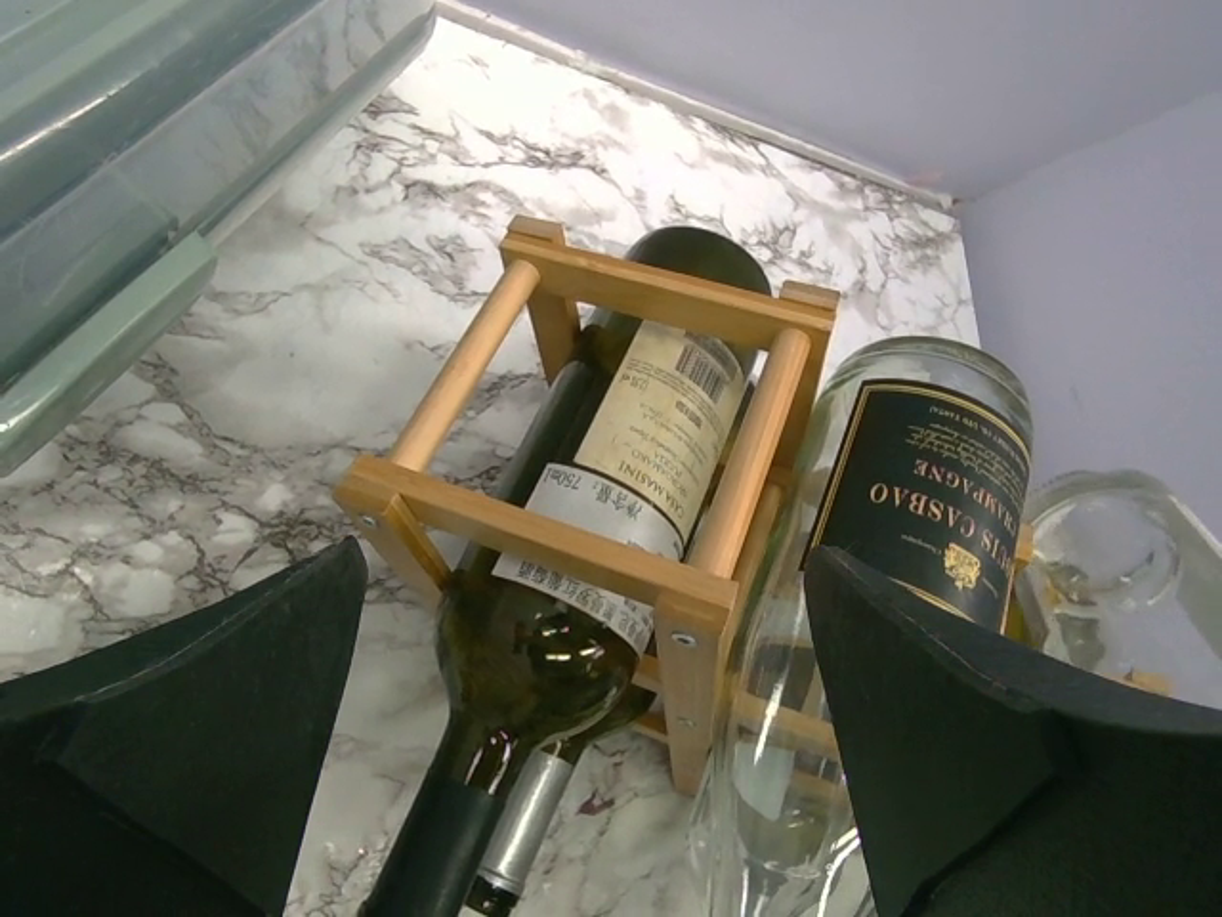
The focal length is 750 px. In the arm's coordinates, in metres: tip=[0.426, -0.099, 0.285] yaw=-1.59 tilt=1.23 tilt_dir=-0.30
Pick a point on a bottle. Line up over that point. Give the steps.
Bottle: pixel (617, 457)
Going straight down, the gripper lands at: (263, 622)
Error right in the image ≈ 0.068 m
Error up in the image ≈ 0.050 m
Image right, in the arm's axes = (cos(yaw), sin(yaw)) = (cos(-1.59), sin(-1.59)) = (-0.019, -1.000)
Image up, in the arm's axes = (-sin(yaw), cos(yaw)) = (1.000, -0.019)
Move = error right × image right + error up × image up = 0.068 × (-0.019, -1.000) + 0.050 × (1.000, -0.019) = (0.049, -0.069) m
Goal = tip + move = (0.426, -0.099) + (0.049, -0.069) = (0.475, -0.168) m
Distance to move = √(0.049² + (-0.069)²) = 0.085 m
Lined up to begin with (within 0.02 m)? 0.085 ≥ 0.02, so no
